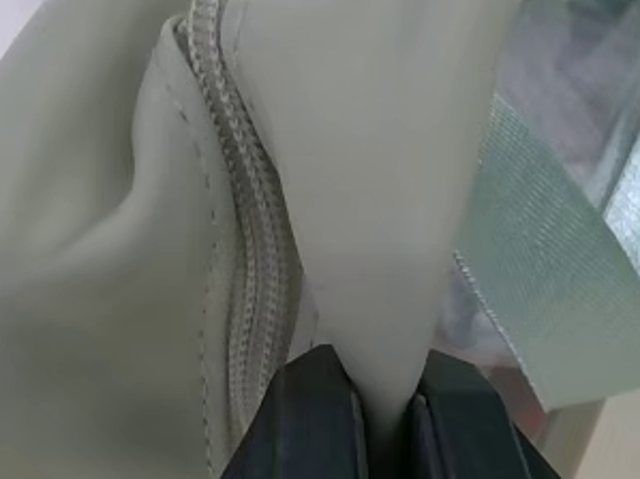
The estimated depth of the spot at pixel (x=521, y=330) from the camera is 12.5 cm.
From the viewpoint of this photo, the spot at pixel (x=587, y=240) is 12.6 cm away.
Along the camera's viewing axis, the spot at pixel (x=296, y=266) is 9.7 cm out.
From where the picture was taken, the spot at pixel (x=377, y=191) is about 8.3 cm away.
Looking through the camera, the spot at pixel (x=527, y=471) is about 7.0 cm away.
